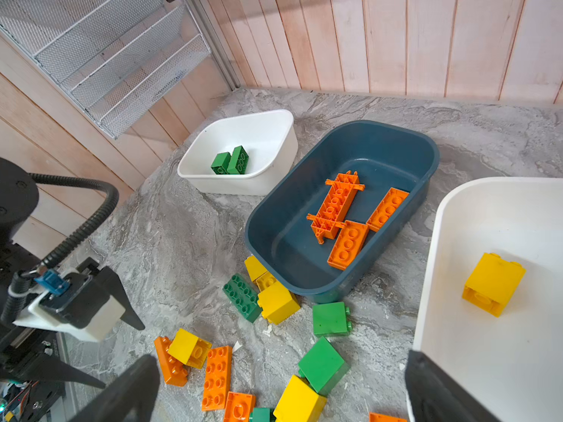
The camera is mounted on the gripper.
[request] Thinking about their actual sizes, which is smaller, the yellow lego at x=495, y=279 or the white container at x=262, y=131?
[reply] yellow lego
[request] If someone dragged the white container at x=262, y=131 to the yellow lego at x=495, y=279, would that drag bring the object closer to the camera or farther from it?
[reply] closer
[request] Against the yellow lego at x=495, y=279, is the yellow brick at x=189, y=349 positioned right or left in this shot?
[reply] left
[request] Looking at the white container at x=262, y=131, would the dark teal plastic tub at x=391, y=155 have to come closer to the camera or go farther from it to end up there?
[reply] farther
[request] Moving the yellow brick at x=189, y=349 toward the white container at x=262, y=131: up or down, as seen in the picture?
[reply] up
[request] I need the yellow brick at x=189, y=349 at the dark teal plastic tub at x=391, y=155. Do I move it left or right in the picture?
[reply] right
